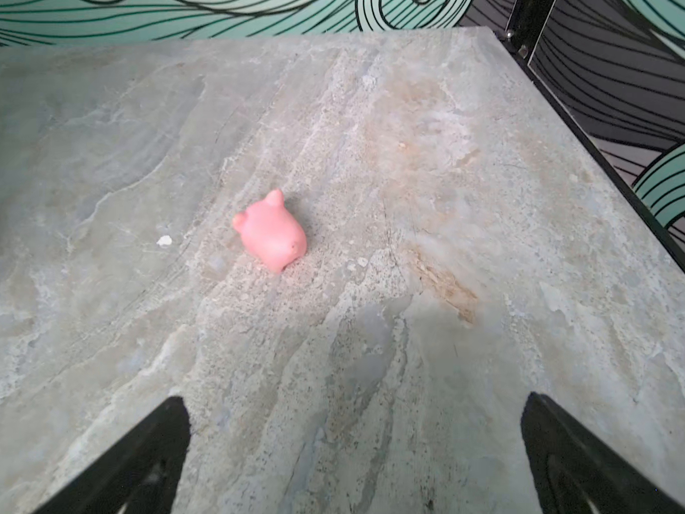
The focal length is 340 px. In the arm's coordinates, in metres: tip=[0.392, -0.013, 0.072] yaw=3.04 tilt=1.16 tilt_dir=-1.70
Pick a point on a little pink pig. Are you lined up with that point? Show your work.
Little pink pig: at (271, 230)
Going straight down, the gripper lands at: (342, 452)
Offset right in the image ≈ -0.041 m
Offset up in the image ≈ 0.093 m
Image right, in the arm's axes = (cos(yaw), sin(yaw)) = (cos(3.04), sin(3.04)) = (-0.995, 0.101)
Image up, in the arm's axes = (-sin(yaw), cos(yaw)) = (-0.101, -0.995)
Move = offset right * image right + offset up * image up = -0.041 * (-0.995, 0.101) + 0.093 * (-0.101, -0.995) = (0.031, -0.097) m
New position = tip + move = (0.392, -0.013) + (0.031, -0.097) = (0.423, -0.110) m
Length of the move = sqrt(0.031^2 + (-0.097)^2) = 0.102 m
Lined up (within 0.02 m)? 0.102 >= 0.02, so no
